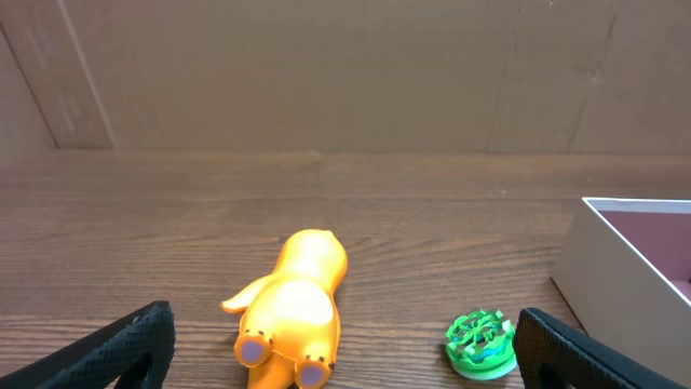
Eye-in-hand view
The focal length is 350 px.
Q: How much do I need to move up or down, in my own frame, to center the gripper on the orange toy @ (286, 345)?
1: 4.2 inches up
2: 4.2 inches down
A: 2
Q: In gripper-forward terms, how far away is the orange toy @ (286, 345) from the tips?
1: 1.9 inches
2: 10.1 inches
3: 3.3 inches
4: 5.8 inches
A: 3
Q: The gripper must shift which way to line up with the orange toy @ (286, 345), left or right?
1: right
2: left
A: 2
